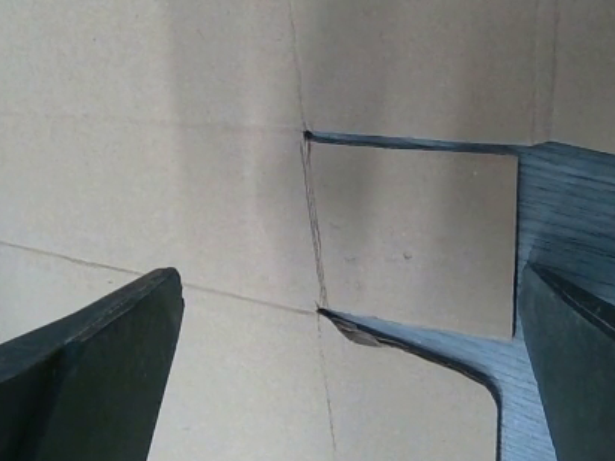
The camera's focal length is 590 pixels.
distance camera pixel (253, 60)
159 mm
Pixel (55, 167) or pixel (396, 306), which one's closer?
pixel (396, 306)
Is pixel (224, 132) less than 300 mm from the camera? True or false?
true
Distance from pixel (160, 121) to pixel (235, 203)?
35 mm
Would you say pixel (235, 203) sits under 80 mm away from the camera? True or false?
false
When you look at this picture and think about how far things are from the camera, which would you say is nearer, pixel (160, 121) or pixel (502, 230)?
pixel (502, 230)
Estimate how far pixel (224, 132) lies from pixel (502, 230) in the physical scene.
85 mm
